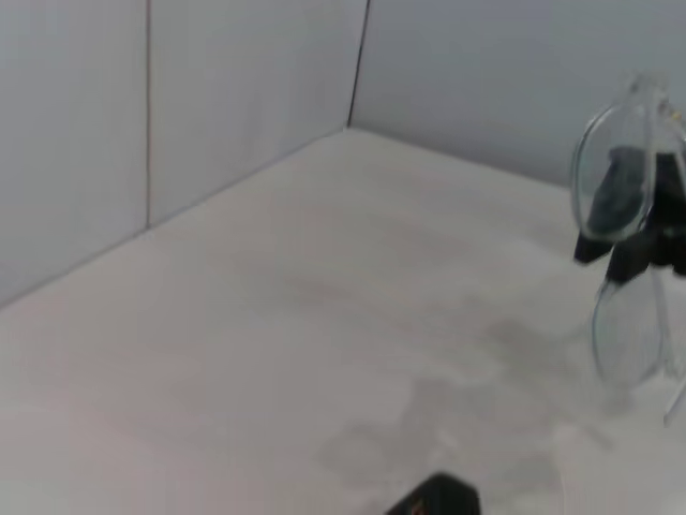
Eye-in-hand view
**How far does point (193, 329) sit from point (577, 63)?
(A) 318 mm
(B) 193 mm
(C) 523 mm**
C

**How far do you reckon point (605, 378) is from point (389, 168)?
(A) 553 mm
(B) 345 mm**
B

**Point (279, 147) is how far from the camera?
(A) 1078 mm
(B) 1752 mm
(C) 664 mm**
C

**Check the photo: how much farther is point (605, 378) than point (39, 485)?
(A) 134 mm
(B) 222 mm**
A

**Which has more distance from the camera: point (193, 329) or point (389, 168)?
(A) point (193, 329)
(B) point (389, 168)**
B

